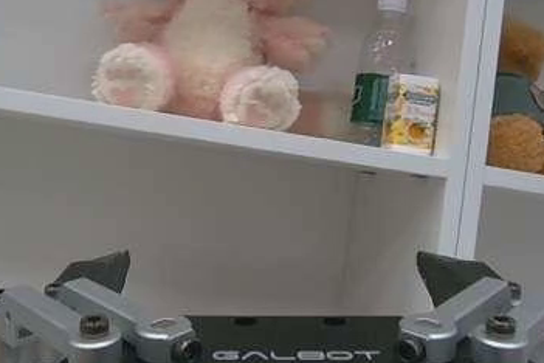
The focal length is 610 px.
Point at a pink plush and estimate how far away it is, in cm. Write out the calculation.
Position in the image: (213, 53)
Edges: (126, 4), (328, 36)
Span in pixels = √((328 − 126)² + (36 − 4)²) = 205 px
Real span ≈ 22.3 cm
Distance from the camera = focal length × real span ÷ span in pixels = 610 × 22.3 ÷ 205 = 66.4 cm
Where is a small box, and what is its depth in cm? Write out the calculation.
Position in the image: (409, 115)
Edges: (385, 111), (435, 116)
Span in pixels = √((435 − 385)² + (116 − 111)²) = 50 px
Real span ≈ 5.0 cm
Distance from the camera = focal length × real span ÷ span in pixels = 610 × 5.0 ÷ 50 = 61.0 cm
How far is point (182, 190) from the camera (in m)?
0.764
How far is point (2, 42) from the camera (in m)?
0.736
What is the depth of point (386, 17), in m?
0.682
